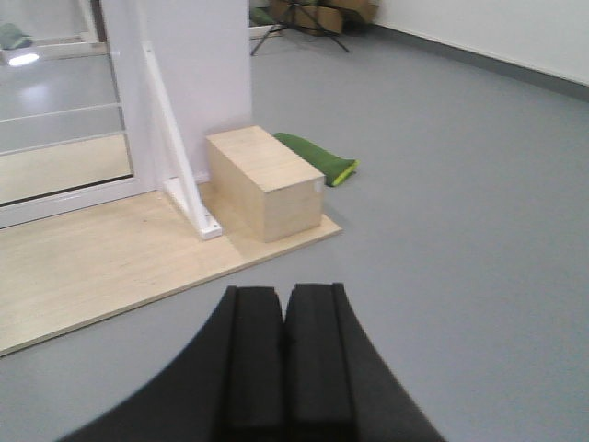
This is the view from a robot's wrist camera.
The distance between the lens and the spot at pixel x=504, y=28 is 11.0 feet.
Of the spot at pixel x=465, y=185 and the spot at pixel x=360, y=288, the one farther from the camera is the spot at pixel x=465, y=185.
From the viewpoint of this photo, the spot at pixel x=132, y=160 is 5.4 feet away.
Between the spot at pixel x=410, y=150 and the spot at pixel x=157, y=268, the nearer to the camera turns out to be the spot at pixel x=157, y=268.
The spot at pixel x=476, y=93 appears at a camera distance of 9.9 feet.
